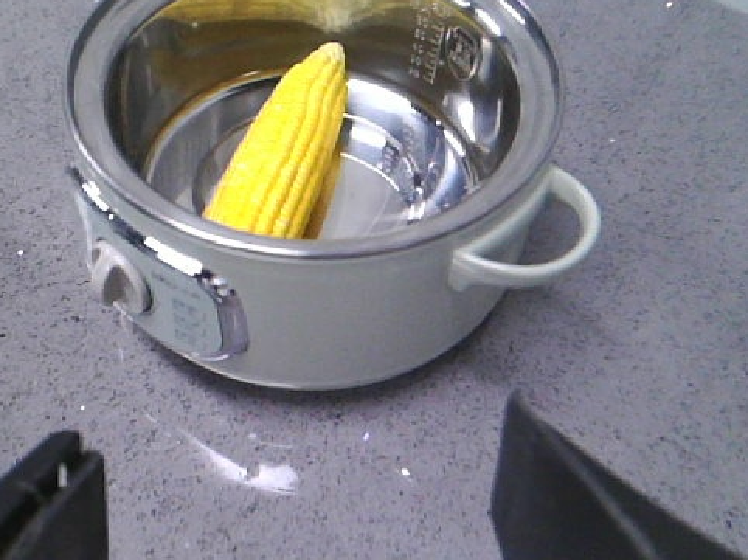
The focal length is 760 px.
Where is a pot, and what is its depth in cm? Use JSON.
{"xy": [187, 41], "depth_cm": 43.4}
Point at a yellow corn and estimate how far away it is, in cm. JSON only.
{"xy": [270, 186], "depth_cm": 37.7}
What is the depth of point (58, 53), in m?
0.58
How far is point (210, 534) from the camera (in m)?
0.37
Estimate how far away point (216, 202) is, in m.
0.37
